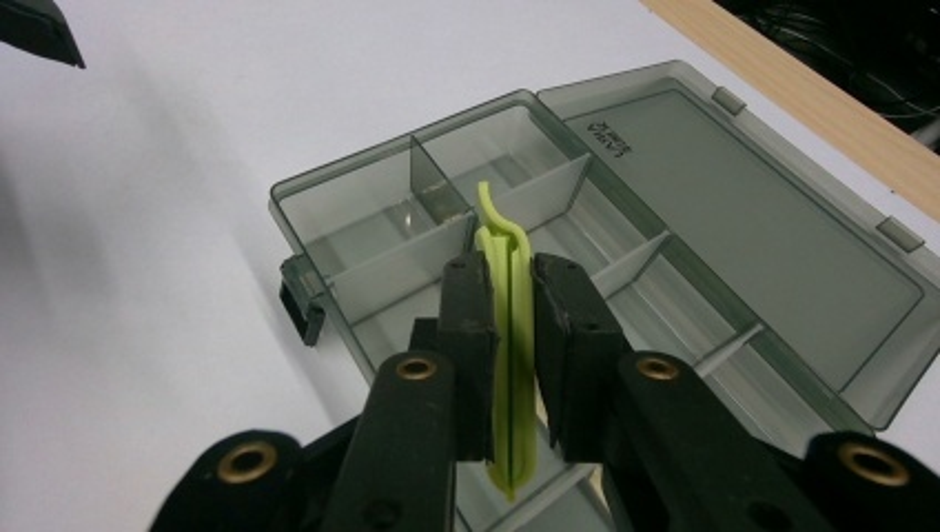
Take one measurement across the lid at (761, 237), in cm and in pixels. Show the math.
Real size ≈ 20.8 cm
Edges: (567, 87), (928, 366)
Size in pixels = √((928 − 567)² + (366 − 87)²) = 456 px
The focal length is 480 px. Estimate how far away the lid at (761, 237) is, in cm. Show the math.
Depth = focal length × real size ÷ size in pixels = 480 × 20.8 ÷ 456 = 21.9 cm
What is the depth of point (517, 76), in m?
0.301
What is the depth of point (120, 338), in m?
0.192
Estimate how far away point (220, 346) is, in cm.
19.4
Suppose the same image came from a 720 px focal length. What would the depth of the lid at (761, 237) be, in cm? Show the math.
Depth = focal length × real size ÷ size in pixels = 720 × 20.8 ÷ 456 = 32.8 cm
